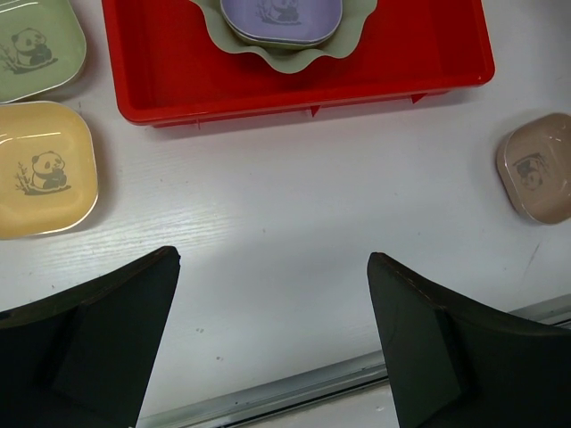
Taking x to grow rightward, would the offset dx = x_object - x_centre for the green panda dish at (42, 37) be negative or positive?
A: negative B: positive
A: negative

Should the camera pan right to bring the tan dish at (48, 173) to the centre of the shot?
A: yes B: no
B: no

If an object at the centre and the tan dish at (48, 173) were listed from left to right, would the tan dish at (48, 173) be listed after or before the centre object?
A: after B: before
B: before

